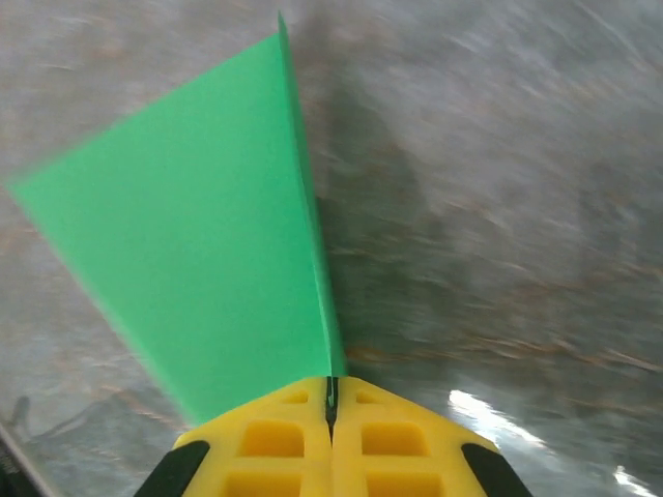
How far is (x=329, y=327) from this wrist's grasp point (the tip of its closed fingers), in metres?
0.034

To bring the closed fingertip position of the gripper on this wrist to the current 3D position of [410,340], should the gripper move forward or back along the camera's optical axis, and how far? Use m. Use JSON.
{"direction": "forward", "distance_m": 0.023}

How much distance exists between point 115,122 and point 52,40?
9.1cm

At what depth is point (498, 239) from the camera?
0.100 m

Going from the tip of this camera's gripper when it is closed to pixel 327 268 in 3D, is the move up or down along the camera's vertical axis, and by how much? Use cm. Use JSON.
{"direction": "up", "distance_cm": 2.8}

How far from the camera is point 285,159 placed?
127 mm

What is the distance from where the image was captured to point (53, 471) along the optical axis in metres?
0.290

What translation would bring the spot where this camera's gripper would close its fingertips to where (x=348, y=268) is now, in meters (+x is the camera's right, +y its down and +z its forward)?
(0.004, -0.028, 0.033)

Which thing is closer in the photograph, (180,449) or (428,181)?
(180,449)

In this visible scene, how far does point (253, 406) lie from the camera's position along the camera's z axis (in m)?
0.075

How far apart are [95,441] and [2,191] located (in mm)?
207

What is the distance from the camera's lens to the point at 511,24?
3.73 inches

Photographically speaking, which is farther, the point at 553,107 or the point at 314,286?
the point at 314,286

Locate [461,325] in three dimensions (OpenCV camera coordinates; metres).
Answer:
(0.033, 0.021, 0.107)

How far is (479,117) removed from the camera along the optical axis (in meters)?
0.101

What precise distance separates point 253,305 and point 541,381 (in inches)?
3.32

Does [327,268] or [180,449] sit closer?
[180,449]

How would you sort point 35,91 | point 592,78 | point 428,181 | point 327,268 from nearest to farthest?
point 592,78, point 428,181, point 327,268, point 35,91

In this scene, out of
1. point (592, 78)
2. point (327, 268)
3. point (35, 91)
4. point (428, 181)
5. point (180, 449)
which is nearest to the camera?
point (180, 449)

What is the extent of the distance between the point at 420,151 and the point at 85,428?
270 millimetres

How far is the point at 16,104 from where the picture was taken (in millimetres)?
280

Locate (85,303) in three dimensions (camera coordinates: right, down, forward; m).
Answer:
(-0.149, 0.035, 0.239)

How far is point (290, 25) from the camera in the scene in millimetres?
133

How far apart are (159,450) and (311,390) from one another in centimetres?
16.4

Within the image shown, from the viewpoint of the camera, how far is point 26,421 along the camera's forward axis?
317mm

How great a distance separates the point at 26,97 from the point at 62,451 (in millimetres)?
242

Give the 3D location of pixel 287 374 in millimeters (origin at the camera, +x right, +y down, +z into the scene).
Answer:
(-15, 41, 129)
